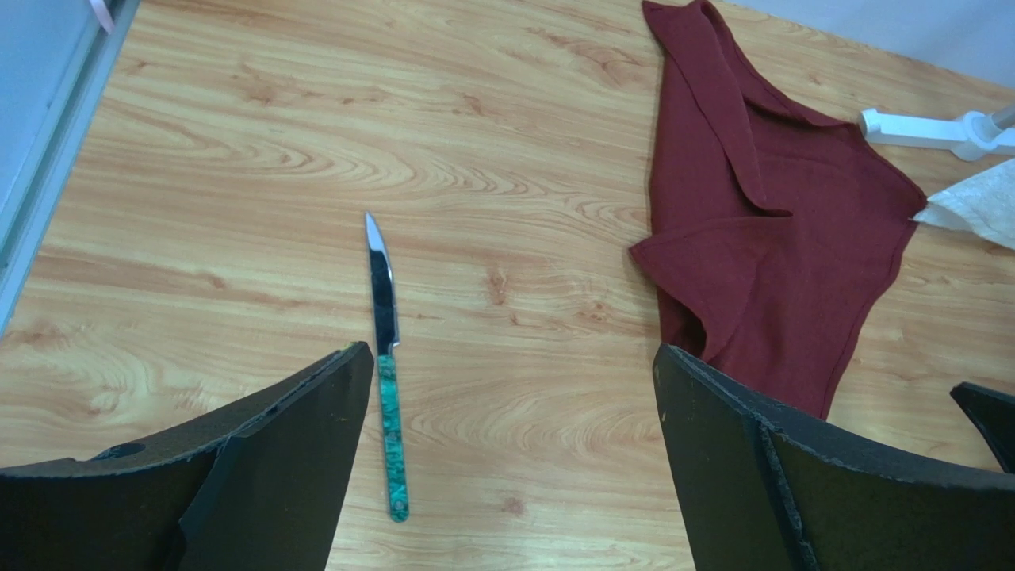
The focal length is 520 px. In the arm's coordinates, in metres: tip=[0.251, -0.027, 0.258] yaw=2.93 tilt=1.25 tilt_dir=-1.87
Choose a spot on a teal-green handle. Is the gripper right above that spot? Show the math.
Teal-green handle: at (385, 362)
Where the gripper would land: (427, 435)
Gap right in the picture ≈ -0.034 m
Gap up in the picture ≈ 0.051 m
Picture right, in the arm's axes = (cos(yaw), sin(yaw)) = (cos(2.93), sin(2.93)) = (-0.978, 0.210)
Picture up, in the arm's axes = (-sin(yaw), cos(yaw)) = (-0.210, -0.978)
Move = gap right × picture right + gap up × picture up = -0.034 × (-0.978, 0.210) + 0.051 × (-0.210, -0.978) = (0.023, -0.057) m
Target = tip + move = (0.251, -0.027) + (0.023, -0.057) = (0.274, -0.084) m
Length of the move = √(0.023² + (-0.057)²) = 0.061 m
Lined up (within 0.02 m)? 0.061 ≥ 0.02, so no
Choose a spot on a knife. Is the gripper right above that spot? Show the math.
Knife: at (382, 284)
Where the gripper would land: (427, 435)
Gap right in the picture ≈ -0.044 m
Gap up in the picture ≈ 0.112 m
Picture right, in the arm's axes = (cos(yaw), sin(yaw)) = (cos(2.93), sin(2.93)) = (-0.978, 0.210)
Picture up, in the arm's axes = (-sin(yaw), cos(yaw)) = (-0.210, -0.978)
Move = gap right × picture right + gap up × picture up = -0.044 × (-0.978, 0.210) + 0.112 × (-0.210, -0.978) = (0.020, -0.119) m
Target = tip + move = (0.251, -0.027) + (0.020, -0.119) = (0.271, -0.146) m
Length of the move = √(0.020² + (-0.119)²) = 0.121 m
Lined up (within 0.02 m)? 0.121 ≥ 0.02, so no
